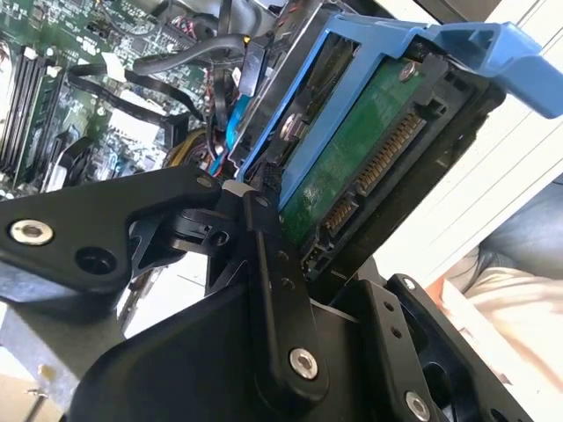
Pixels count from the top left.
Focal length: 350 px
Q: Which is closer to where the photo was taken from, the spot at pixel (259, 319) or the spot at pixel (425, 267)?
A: spot at pixel (259, 319)
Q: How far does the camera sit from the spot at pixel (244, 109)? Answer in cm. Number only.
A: 26.0
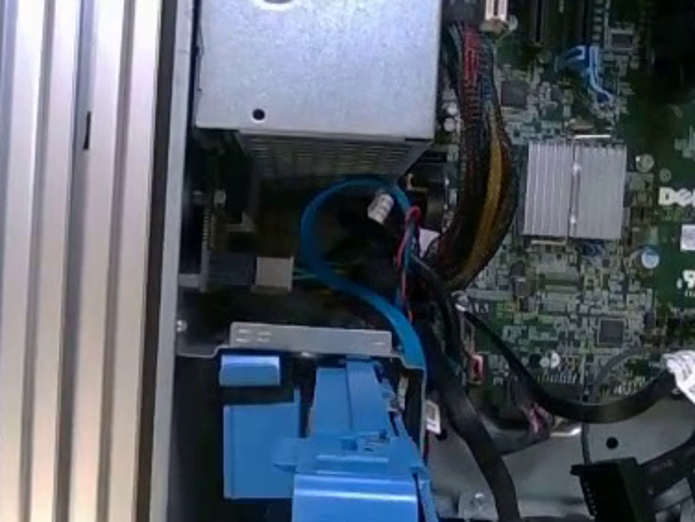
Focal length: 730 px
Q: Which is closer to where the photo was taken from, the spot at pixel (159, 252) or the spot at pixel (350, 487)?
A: spot at pixel (350, 487)
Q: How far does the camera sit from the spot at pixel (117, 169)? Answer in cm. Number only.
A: 34.9
